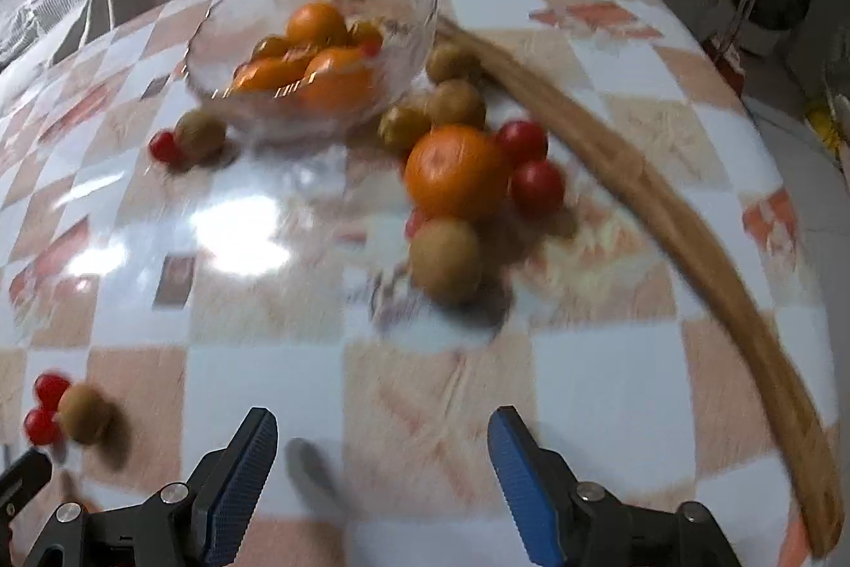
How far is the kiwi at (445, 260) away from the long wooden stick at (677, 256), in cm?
9.8 centimeters
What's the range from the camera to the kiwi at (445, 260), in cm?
12.0 centimeters
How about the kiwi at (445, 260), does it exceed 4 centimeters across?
no
